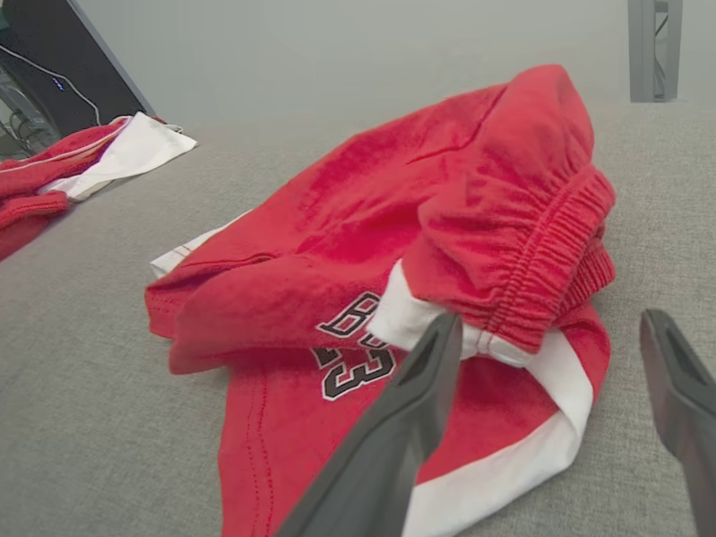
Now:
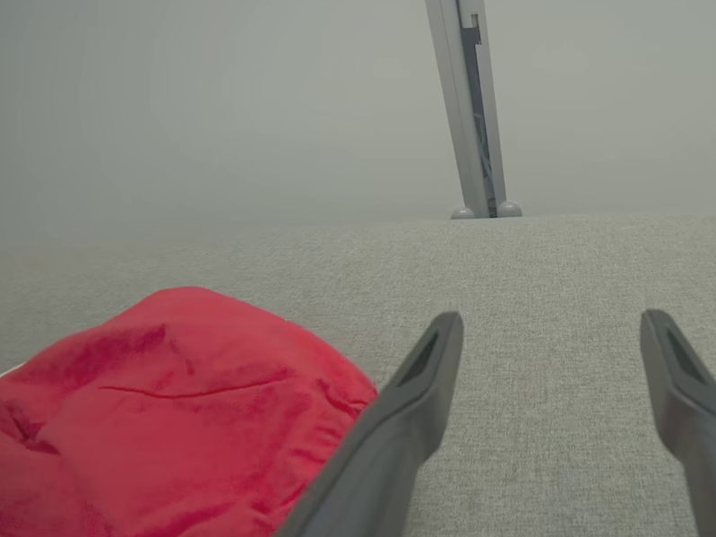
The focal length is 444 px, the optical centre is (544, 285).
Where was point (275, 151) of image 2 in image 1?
[446, 38]
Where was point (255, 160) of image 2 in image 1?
[427, 48]
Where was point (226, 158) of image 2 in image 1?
[400, 46]
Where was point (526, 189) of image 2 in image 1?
[702, 85]
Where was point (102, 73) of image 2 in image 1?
out of view
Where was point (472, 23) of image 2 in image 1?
out of view
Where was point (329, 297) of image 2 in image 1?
hidden
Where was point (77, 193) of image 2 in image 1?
[271, 82]
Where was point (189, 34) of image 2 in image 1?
out of view
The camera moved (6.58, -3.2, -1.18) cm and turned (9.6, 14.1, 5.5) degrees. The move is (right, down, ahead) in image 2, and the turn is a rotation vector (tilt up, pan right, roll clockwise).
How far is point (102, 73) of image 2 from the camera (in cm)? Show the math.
Same point in image 1: out of view, so can't triangulate
Depth ≈ 59.1 cm
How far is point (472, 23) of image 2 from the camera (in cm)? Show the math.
Same point in image 1: out of view, so can't triangulate
Depth ≈ 56.9 cm
